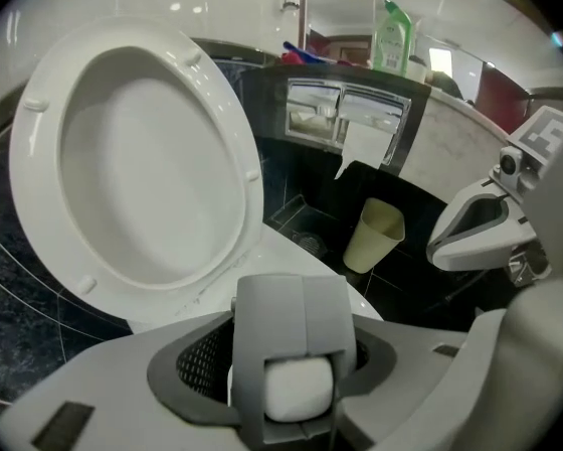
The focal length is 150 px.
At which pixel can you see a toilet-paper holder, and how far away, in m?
(349, 118), 0.304 m

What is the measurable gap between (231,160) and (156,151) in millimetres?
109

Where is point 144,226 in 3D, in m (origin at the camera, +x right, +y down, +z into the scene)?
(-0.200, -0.001, 0.174)

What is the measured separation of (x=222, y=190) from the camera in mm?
232

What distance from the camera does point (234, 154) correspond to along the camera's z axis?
206mm

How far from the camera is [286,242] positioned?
15.44 inches

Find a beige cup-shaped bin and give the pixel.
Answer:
(375,234)

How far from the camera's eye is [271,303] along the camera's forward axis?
0.074m

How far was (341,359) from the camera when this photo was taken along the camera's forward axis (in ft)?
0.200

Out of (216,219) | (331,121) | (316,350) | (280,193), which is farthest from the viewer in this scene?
(280,193)

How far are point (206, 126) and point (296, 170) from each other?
2.842 ft

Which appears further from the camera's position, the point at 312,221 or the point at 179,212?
the point at 312,221

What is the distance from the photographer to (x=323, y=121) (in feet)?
1.147

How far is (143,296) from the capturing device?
15.0 centimetres

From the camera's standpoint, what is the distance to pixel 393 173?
0.331 meters

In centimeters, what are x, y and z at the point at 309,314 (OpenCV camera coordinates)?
(1.5, 4.7, 7.2)

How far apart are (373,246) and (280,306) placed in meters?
0.647

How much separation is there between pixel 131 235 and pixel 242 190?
0.178 metres

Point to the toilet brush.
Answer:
[297,388]

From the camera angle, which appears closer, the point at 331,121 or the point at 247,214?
the point at 247,214
